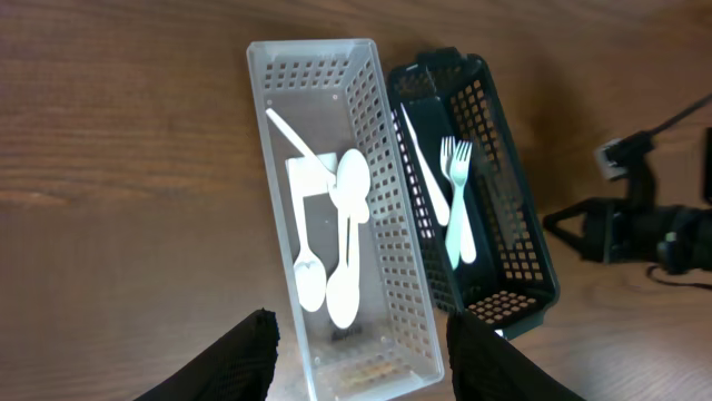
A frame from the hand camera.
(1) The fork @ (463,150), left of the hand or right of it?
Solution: Right
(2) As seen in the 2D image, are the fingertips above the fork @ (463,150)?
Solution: No
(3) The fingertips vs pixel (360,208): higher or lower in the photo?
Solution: Lower
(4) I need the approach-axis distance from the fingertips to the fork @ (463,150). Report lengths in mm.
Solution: About 362 mm
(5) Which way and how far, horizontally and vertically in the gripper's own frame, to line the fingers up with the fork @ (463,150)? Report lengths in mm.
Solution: 131 mm to the right, 70 mm down
